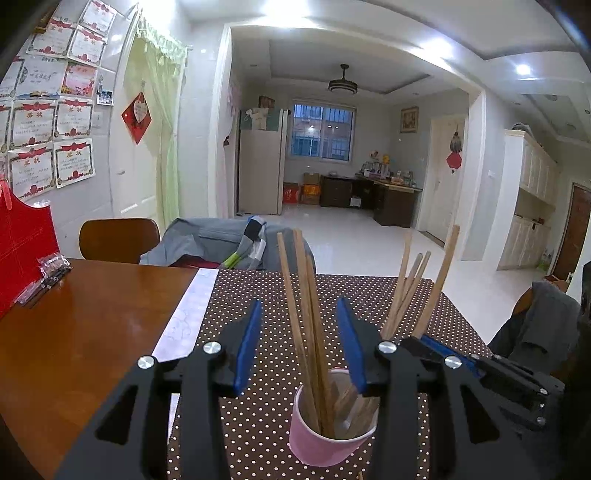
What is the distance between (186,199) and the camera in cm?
200.0

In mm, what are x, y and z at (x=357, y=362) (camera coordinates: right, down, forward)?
(22, 43, 75)

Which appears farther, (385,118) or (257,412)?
(385,118)

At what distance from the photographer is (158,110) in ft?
4.57

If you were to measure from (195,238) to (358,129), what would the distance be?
4.49 metres

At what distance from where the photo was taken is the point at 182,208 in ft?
6.64

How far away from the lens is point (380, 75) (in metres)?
2.73

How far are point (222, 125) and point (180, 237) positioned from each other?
6.133 ft

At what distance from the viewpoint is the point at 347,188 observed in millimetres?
4310

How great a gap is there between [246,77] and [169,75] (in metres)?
2.32

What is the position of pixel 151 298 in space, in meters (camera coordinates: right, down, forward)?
(-0.315, 0.111, 0.410)

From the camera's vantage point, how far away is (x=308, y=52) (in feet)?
7.78

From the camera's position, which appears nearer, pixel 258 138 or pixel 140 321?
pixel 140 321

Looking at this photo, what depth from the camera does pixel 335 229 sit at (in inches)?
125.48

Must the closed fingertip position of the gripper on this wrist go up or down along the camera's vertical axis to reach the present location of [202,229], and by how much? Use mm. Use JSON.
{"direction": "up", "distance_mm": 87}

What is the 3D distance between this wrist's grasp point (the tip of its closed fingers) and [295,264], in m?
0.51

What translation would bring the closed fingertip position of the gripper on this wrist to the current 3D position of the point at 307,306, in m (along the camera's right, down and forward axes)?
(0.008, 0.013, 0.051)

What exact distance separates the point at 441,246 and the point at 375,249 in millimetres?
1248

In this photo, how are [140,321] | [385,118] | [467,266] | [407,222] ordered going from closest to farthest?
[140,321], [467,266], [407,222], [385,118]

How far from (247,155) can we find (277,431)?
353.3 cm

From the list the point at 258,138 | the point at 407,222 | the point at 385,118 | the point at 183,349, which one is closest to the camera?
the point at 183,349

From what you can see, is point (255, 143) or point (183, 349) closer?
point (183, 349)

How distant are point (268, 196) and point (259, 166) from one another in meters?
0.50

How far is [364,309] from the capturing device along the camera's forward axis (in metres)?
0.45

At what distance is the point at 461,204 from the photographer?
2.37 m

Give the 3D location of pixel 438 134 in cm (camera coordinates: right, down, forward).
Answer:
(224.9, -179.5, 280.1)

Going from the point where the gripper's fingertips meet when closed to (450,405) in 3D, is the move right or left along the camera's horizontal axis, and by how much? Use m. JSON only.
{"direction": "right", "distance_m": 0.047}
